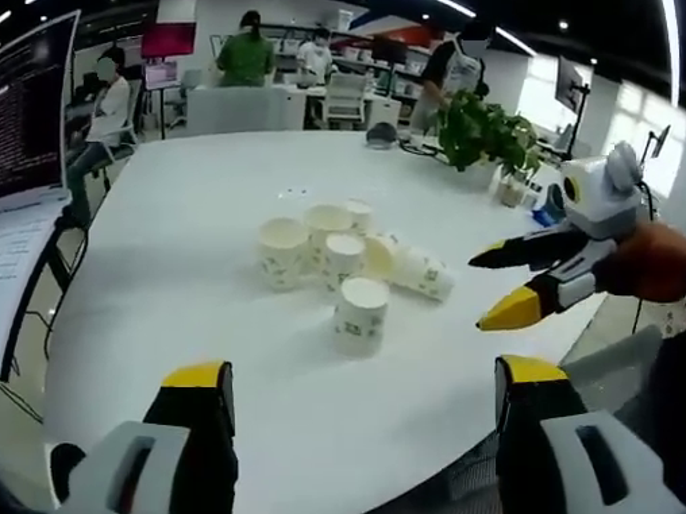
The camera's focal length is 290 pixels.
1. For my depth test, please say which of point (570,78) and point (318,80) is the farther object.
A. point (318,80)
B. point (570,78)
A.
2. Along the viewing direction, how far away is point (150,375)?
A. 172mm
B. 391mm
C. 259mm
C.
3. How far off is point (318,80) from point (241,146)?
A. 2913mm
B. 5214mm
A.
